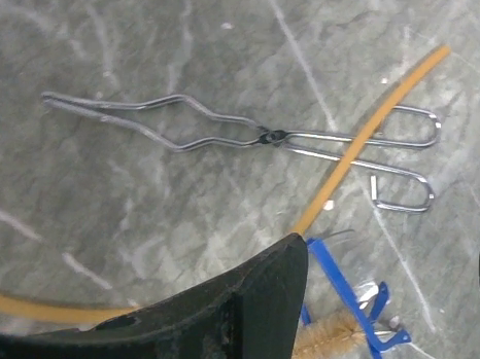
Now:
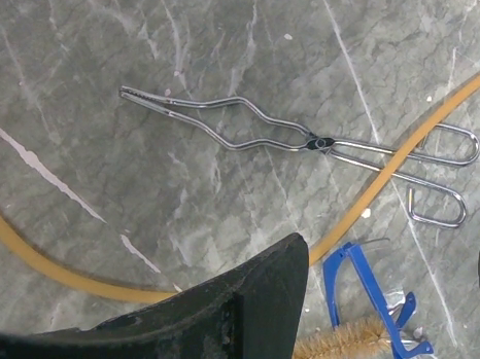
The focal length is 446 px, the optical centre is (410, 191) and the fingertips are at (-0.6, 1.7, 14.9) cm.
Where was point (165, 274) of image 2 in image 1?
[117, 290]
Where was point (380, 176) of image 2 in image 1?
[340, 165]
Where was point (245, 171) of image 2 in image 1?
[195, 173]
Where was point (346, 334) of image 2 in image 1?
[318, 332]
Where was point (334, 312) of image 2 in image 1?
[304, 310]
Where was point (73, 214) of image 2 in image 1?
[5, 236]
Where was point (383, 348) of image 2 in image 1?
[358, 342]
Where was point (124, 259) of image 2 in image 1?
[69, 279]
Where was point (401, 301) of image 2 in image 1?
[374, 292]
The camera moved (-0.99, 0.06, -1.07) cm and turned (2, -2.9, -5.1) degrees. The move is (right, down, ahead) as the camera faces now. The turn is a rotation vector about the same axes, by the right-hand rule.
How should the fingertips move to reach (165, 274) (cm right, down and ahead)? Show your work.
In image 1: (117, 290)
Lens distortion: small
Corrected for the turn = (117, 290) rotated by (-2, 2.9, 5.1) degrees = (138, 278)
Parallax in x = 138 - 165 = -27 px
Pixels from centre = 138 - 410 = -272 px
Depth = (focal length * move right - pixels from centre * move ahead) / parallax = (446 * (-0.99) - (-272) * (-1.07)) / (-27) = (-441.54 - 291.04) / (-27) = -732.58 / (-27) = 27.1 cm
Right of the camera ≈ -15.1 cm
Down from the camera ≈ 5.1 cm
From the fingertips = (right, down, depth) - fingertips = (-15.1, 5.1, 27.1) - (-0.6, 1.7, 14.9) = (-14.5, 3.4, 12.2) cm
Between the fingers? no
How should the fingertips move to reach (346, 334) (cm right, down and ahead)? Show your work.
In image 1: (318, 332)
Lens distortion: small
Corrected for the turn = (318, 332) rotated by (-2, 2.9, 5.1) degrees = (328, 340)
Parallax in x = 328 - 346 = -18 px
Pixels from centre = 328 - 410 = -82 px
Depth = (focal length * move right - pixels from centre * move ahead) / parallax = (446 * (-0.99) - (-82) * (-1.07)) / (-18) = (-441.54 - 87.74) / (-18) = -529.28 / (-18) = 29.4 cm
Right of the camera = (x - centre x) * depth / focal length = (346 - 410) * 29.4 / 446 = -4.2 cm
Down from the camera = (y - centre y) * depth / focal length = (334 - 191) * 29.4 / 446 = 9.4 cm
From the fingertips = (right, down, depth) - fingertips = (-4.2, 9.4, 29.4) - (-0.6, 1.7, 14.9) = (-3.6, 7.7, 14.5) cm
Between the fingers? no
